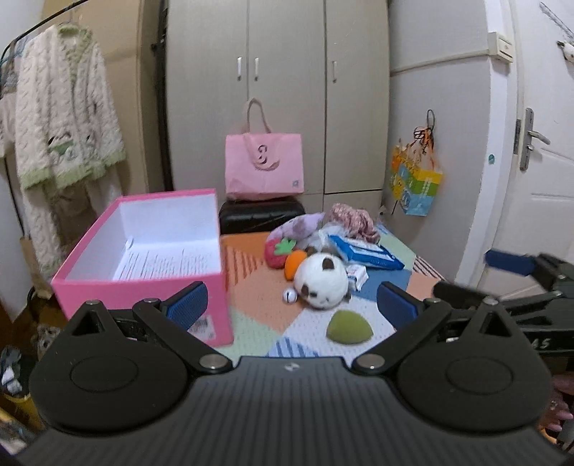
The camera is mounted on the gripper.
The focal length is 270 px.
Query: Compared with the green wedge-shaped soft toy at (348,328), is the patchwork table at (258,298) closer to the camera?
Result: No.
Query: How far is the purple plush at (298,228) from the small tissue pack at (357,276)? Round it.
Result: Roughly 13 centimetres.
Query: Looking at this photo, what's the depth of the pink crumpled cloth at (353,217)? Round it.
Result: Roughly 49 centimetres.
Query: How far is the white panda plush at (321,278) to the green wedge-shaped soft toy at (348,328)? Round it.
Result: Roughly 7 centimetres.
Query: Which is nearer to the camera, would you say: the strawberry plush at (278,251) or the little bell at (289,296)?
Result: The little bell.
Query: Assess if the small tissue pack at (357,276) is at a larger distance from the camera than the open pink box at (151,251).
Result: No.
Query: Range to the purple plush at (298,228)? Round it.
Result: Roughly 46 centimetres.
